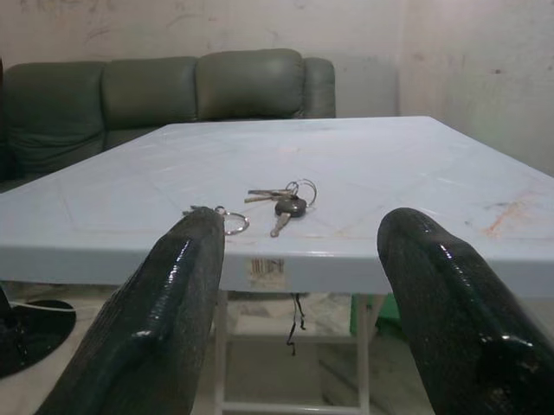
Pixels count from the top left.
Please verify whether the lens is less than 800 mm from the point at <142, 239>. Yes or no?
Yes
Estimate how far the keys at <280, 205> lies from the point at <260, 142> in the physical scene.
416 mm
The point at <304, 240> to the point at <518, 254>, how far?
177 mm
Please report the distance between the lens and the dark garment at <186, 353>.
Not in frame
